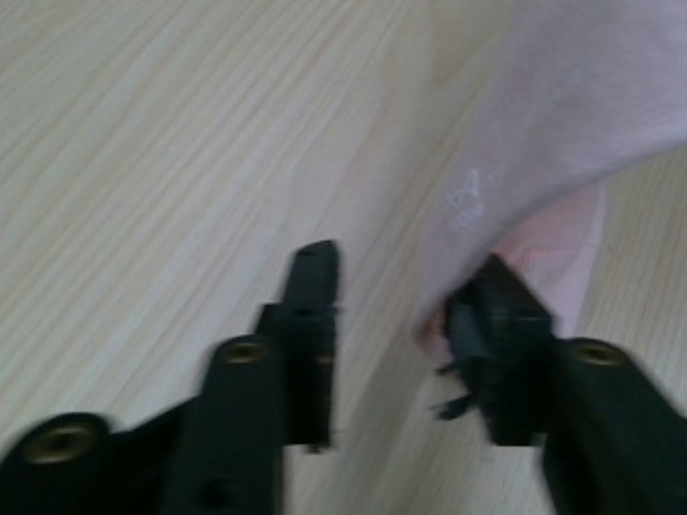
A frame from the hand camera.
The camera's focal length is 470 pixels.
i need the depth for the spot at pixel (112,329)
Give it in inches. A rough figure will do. 6 in.
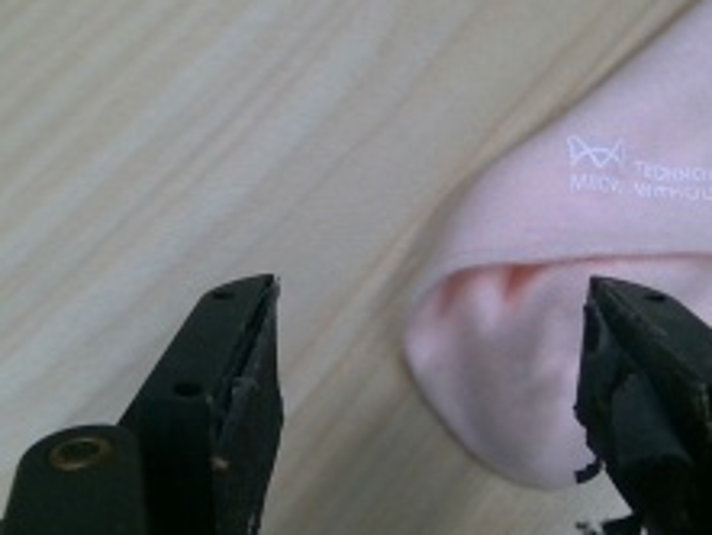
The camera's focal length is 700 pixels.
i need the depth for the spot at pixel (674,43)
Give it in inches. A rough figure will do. 6 in.
